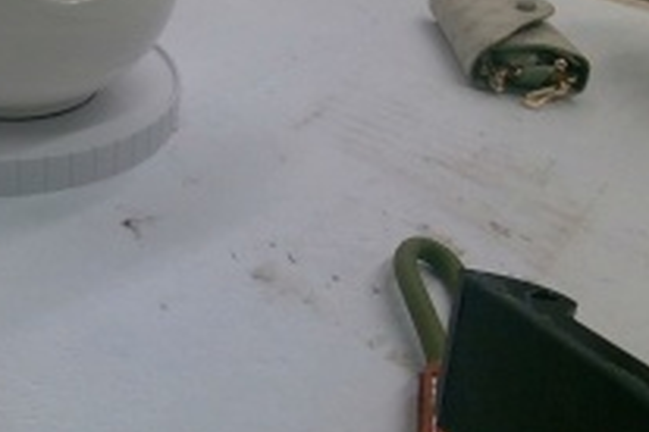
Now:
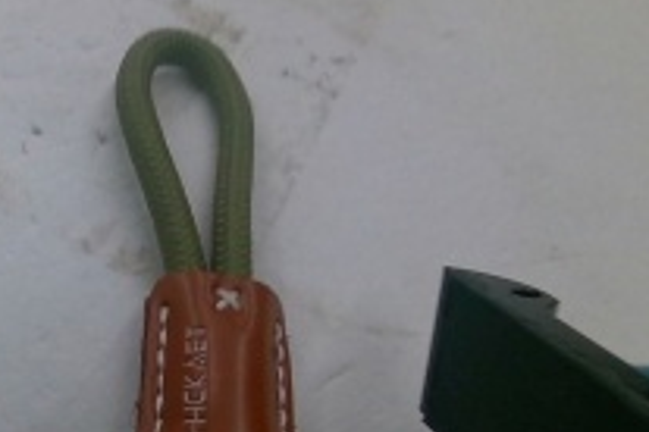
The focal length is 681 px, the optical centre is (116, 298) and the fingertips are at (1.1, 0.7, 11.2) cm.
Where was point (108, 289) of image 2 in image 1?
[386, 369]
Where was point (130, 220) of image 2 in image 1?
[397, 337]
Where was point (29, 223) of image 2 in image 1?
[335, 325]
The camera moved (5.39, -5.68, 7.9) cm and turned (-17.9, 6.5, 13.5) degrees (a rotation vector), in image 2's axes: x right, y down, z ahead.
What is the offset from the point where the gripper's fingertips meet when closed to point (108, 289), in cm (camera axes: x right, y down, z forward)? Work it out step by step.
Same point in image 1: (386, 369)
Lens distortion: small
With the camera's turn undone = (386, 369) rotated by (17.9, -6.5, -13.5) degrees = (291, 101)
Shift in y = 101 - 289 = -188 px
Pixels from centre = 101 - 298 = -197 px
Depth = (focal length * move down - pixels from centre * move ahead) / shift = (681 * (-5.68) - (-197) * 7.9) / (-188) = (-3868.08 - (-1556.3)) / (-188) = -2311.78 / (-188) = 12.3 cm
Right of the camera = (x - centre x) * depth / focal length = (108 - 116) * 12.3 / 681 = -0.1 cm
Down from the camera = (y - centre y) * depth / focal length = (289 - 298) * 12.3 / 681 = -0.2 cm
Offset = (right, down, depth) - fingertips = (-0.1, -0.2, 12.3) - (1.1, 0.7, 11.2) = (-1.2, -0.9, 1.1) cm
Between the fingers? maybe
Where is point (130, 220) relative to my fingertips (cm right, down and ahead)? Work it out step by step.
Same point in image 1: (397, 337)
Lens distortion: small
With the camera's turn undone = (397, 337) rotated by (17.9, -6.5, -13.5) degrees = (297, 65)
Shift in x = 297 - 130 = 167 px
Pixels from centre = 297 - 116 = 181 px
Depth = (focal length * move right - pixels from centre * move ahead) / shift = (681 * 5.39 - 181 * 7.9) / 167 = (3670.59 - 1429.9) / 167 = 2240.69 / 167 = 13.4 cm
Right of the camera = (x - centre x) * depth / focal length = (130 - 116) * 13.4 / 681 = 0.3 cm
Down from the camera = (y - centre y) * depth / focal length = (220 - 298) * 13.4 / 681 = -1.5 cm
Offset = (right, down, depth) - fingertips = (0.3, -1.5, 13.4) - (1.1, 0.7, 11.2) = (-0.8, -2.2, 2.2) cm
Between the fingers? no
